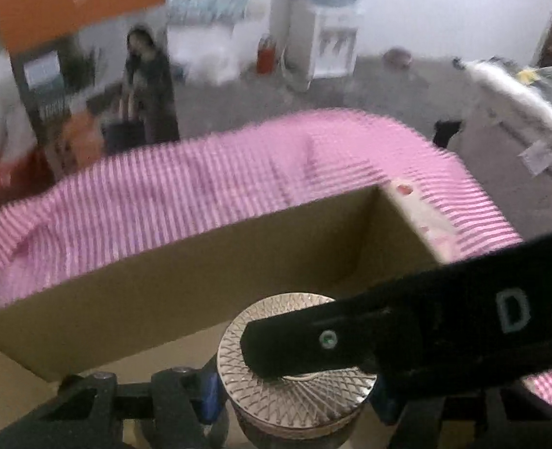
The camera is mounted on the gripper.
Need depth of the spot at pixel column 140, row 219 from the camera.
376 millimeters.
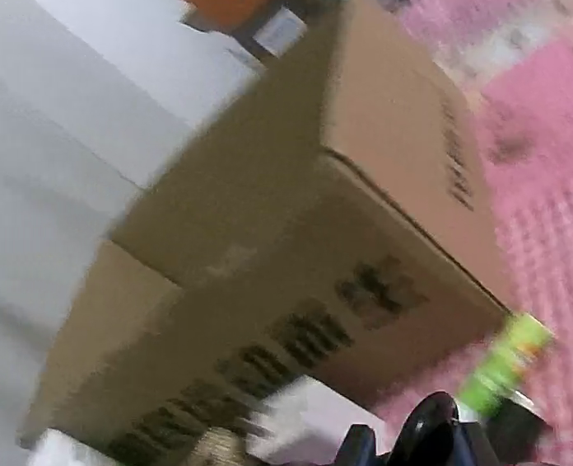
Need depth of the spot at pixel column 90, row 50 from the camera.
1548 millimeters.
